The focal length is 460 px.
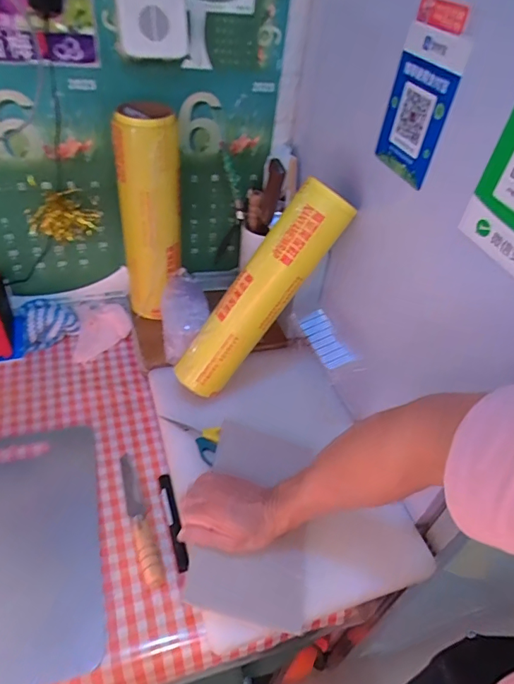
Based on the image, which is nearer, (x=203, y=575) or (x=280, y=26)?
(x=203, y=575)

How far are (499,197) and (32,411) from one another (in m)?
0.73

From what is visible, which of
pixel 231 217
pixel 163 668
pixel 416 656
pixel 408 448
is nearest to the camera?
pixel 408 448

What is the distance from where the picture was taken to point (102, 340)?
2.901ft

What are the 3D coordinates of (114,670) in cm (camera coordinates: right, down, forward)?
(-16.1, 37.0, 51.5)

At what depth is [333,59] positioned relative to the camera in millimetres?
857

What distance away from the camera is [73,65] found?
69.0cm

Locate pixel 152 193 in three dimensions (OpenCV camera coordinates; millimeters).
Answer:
(-168, -240, 738)

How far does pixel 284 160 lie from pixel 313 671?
1216 mm

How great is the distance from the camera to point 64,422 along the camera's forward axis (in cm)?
74.5

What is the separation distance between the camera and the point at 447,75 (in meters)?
0.51

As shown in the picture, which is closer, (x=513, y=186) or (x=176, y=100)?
(x=513, y=186)

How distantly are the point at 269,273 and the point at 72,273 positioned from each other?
44.3 cm

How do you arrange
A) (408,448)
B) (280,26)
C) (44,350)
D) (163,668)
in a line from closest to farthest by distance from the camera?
1. (408,448)
2. (163,668)
3. (280,26)
4. (44,350)

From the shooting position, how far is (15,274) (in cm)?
86.1

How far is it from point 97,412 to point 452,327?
0.72 metres

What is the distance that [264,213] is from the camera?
86.0 cm

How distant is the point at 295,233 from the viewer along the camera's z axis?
0.66 meters

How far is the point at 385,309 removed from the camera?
0.95 m

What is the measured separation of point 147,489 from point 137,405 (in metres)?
0.17

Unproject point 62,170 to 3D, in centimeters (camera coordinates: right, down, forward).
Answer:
(-33.2, -29.3, 78.1)

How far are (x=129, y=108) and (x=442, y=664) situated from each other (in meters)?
0.81

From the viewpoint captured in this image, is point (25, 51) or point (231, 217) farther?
point (231, 217)
